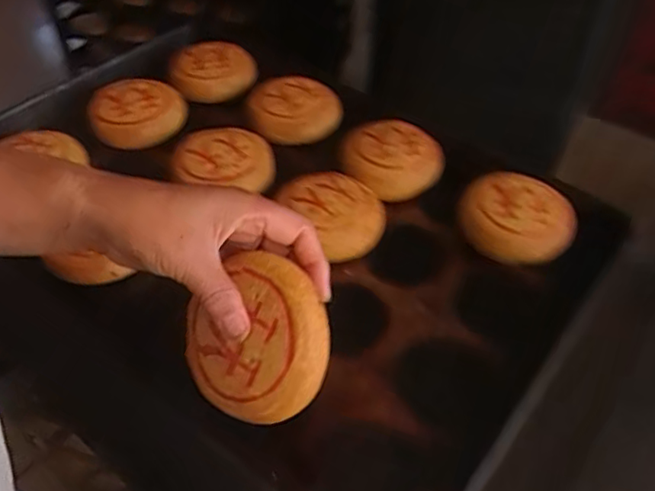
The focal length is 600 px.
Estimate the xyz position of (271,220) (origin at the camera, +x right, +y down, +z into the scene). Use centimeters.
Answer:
(-3.4, -1.5, 35.9)

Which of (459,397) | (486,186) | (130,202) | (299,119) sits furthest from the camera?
(299,119)

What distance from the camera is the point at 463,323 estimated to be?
0.499m

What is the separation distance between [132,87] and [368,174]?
0.975 feet

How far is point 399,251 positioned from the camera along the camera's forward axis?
54.9 cm

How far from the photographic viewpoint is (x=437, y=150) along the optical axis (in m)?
0.620

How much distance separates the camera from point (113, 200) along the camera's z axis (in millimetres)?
339

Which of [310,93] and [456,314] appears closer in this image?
[456,314]

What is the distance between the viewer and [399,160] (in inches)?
23.62

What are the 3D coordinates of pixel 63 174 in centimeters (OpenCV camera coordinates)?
(-15.3, -4.1, 34.6)

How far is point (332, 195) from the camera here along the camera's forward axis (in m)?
0.560

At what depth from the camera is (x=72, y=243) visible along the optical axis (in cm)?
36.7

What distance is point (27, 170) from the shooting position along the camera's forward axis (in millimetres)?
349

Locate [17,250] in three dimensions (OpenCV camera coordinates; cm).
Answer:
(-20.0, 0.3, 38.4)

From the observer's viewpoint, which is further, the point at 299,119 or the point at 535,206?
the point at 299,119

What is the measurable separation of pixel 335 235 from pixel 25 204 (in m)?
0.260

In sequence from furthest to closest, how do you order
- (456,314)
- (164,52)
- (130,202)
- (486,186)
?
(164,52) > (486,186) > (456,314) > (130,202)

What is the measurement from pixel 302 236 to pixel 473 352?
0.194 meters

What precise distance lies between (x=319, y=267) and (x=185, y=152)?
30.3 centimetres

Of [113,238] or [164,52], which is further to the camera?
[164,52]

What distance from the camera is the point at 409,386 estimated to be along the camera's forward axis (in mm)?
449

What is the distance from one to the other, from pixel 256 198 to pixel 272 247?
34 mm
